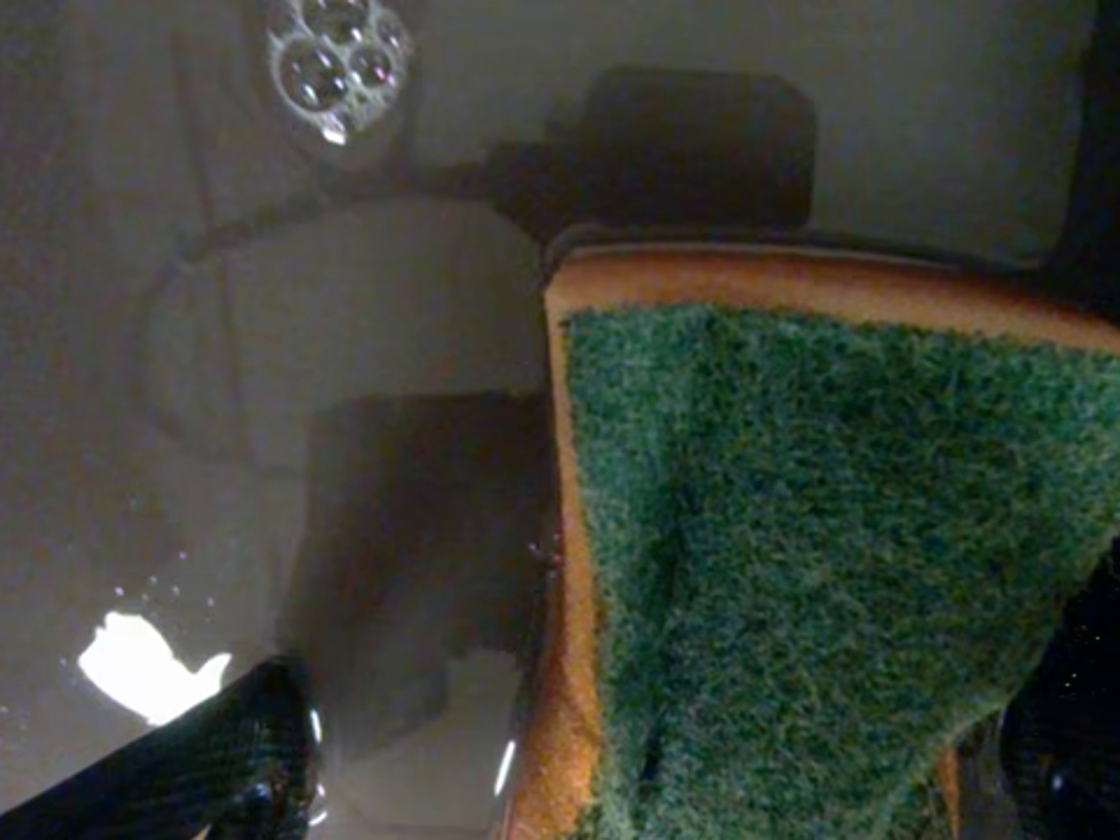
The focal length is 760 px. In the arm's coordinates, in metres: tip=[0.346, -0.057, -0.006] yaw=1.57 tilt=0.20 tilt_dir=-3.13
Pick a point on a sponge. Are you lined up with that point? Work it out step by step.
Sponge: pixel (852, 584)
Where the gripper would land: (660, 689)
Gap right in the picture ≈ 0.020 m
Gap up in the picture ≈ 0.021 m
Picture right, in the arm's axes = (cos(yaw), sin(yaw)) = (cos(1.57), sin(1.57)) = (0.001, 1.000)
Picture up, in the arm's axes = (-sin(yaw), cos(yaw)) = (-1.000, 0.001)
Move = gap right × picture right + gap up × picture up = 0.020 × (0.001, 1.000) + 0.021 × (-1.000, 0.001) = (-0.021, 0.020) m
Goal = tip + move = (0.346, -0.057) + (-0.021, 0.020) = (0.325, -0.037) m
Distance to move = √((-0.021)² + 0.020²) = 0.029 m
Lined up (within 0.02 m)? 0.029 ≥ 0.02, so no
